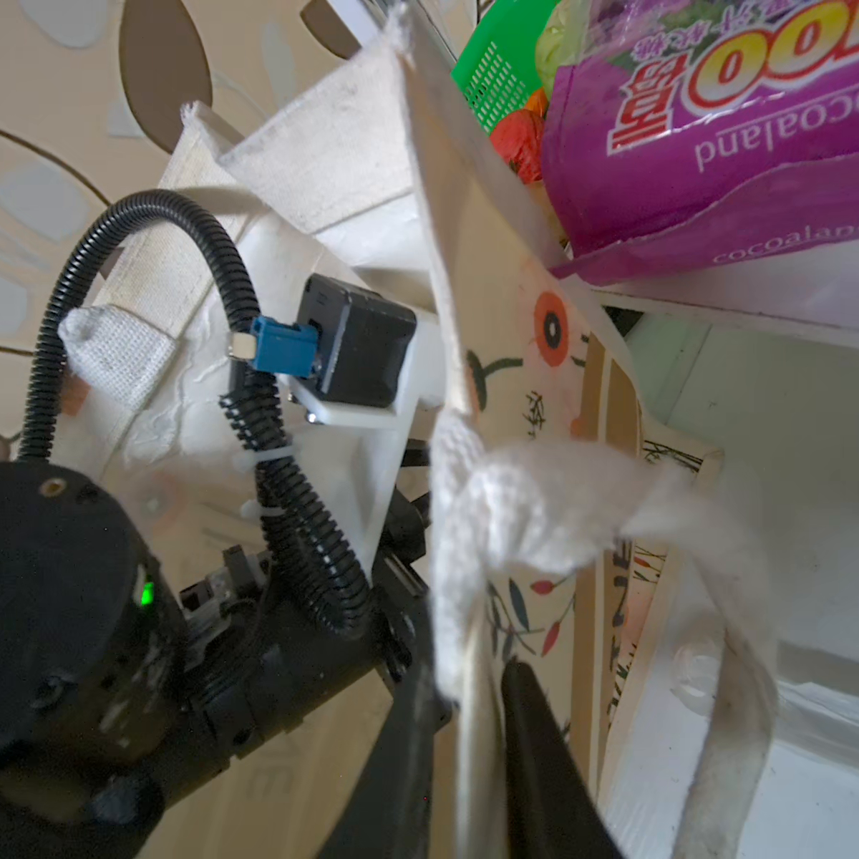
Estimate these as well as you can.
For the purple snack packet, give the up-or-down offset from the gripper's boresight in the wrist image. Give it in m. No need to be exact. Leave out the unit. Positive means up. 0.09
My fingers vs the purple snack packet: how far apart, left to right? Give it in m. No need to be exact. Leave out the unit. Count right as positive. 0.07
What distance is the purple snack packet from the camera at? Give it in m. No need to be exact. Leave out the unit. 0.12
